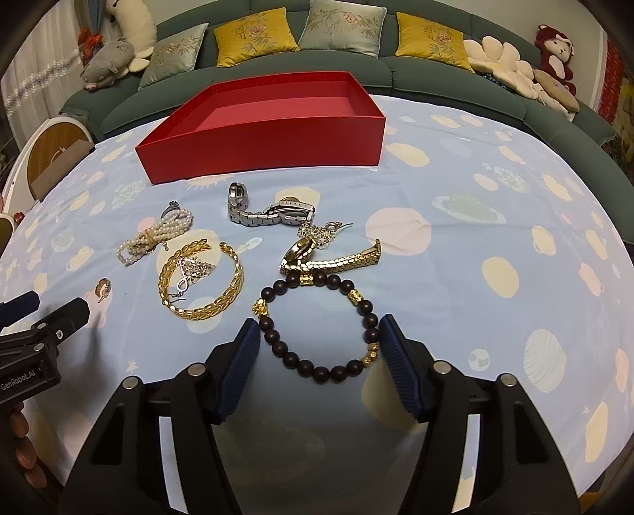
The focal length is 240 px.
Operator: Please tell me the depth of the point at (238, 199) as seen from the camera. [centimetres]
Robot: 17 cm
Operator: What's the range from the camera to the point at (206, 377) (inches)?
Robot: 3 in
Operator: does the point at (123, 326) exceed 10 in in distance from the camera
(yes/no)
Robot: No
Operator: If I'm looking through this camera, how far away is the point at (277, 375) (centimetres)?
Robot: 11 cm
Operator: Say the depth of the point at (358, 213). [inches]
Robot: 7 in
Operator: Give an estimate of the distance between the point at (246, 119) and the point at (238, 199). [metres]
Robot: 0.20 m
